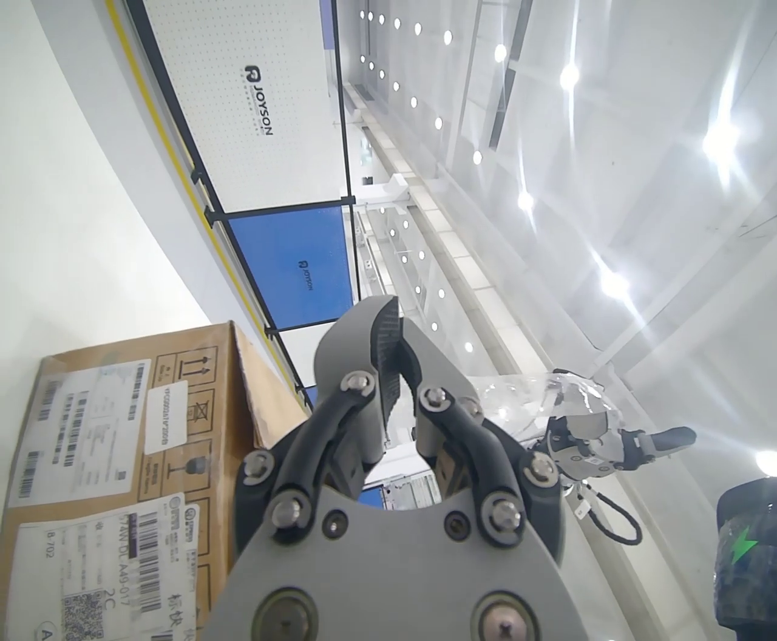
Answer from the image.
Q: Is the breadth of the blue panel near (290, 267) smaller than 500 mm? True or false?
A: false
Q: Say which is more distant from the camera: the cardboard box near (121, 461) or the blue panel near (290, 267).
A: the blue panel
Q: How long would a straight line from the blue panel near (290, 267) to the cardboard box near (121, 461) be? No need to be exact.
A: approx. 2.78 m
